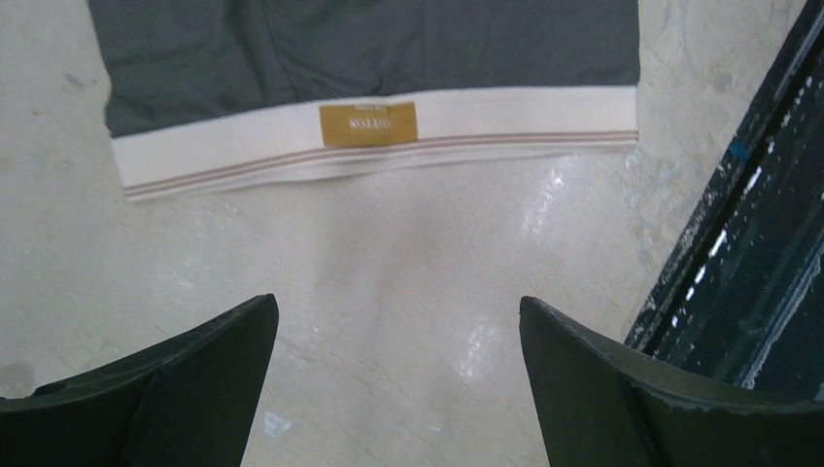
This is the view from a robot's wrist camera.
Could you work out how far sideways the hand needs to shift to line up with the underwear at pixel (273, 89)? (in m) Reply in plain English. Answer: The left/right displacement of the underwear at pixel (273, 89) relative to the tool tip is 0.077 m to the left.
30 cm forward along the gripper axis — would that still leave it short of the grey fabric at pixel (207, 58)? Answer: No
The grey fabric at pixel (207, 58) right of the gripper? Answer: No
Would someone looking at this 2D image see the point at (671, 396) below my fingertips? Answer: Yes.
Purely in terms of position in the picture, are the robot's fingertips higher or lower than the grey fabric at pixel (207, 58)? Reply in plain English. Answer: The robot's fingertips are lower in the picture.
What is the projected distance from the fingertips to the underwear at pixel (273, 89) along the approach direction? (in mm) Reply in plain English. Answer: The forward distance from the fingertips along the gripper's pointing direction to the underwear at pixel (273, 89) is 146 mm.
